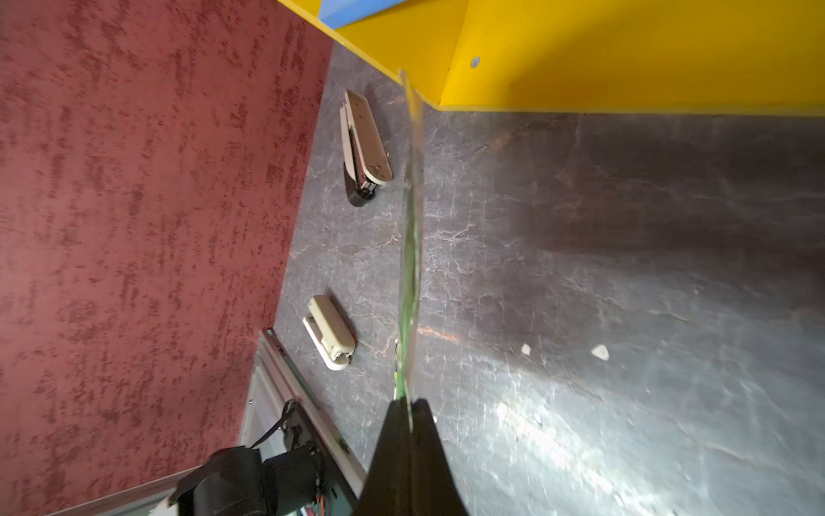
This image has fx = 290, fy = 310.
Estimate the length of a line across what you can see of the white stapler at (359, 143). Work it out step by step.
Real size: about 14.5 cm
Opposite edges: (347, 90), (372, 196)
Apparent size = sqrt((372 - 347)^2 + (196 - 90)^2) = 109 px
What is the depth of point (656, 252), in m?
0.167
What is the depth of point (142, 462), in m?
0.538
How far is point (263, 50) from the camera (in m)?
0.507
